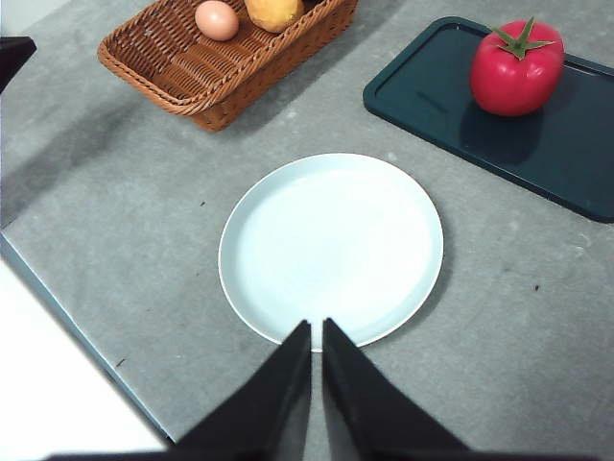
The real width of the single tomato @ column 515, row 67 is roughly 7.2 cm.
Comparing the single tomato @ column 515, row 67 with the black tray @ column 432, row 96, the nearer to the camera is the single tomato.
